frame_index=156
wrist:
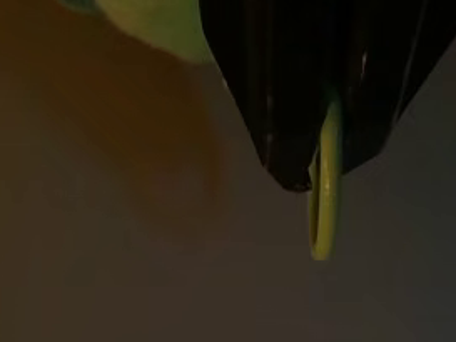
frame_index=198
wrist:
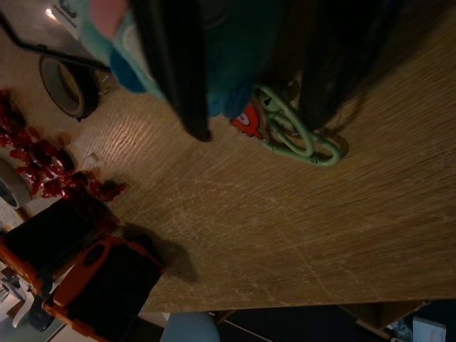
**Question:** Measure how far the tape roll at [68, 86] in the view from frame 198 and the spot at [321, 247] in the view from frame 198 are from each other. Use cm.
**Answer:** 20.5 centimetres

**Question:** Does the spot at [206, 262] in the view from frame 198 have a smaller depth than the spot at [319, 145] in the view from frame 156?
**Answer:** no

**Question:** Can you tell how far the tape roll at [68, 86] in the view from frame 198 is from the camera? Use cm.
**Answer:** 20.7 centimetres

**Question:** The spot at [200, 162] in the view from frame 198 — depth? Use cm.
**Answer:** 19.3 centimetres

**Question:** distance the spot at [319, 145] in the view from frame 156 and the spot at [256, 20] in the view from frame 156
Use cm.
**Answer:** 2.4 centimetres

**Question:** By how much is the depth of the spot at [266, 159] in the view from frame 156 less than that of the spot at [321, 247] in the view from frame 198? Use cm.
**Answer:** 8.6 centimetres

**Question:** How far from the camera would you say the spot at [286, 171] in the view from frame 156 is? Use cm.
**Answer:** 9.3 centimetres

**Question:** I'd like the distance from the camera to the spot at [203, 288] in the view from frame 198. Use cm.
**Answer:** 31.4 centimetres

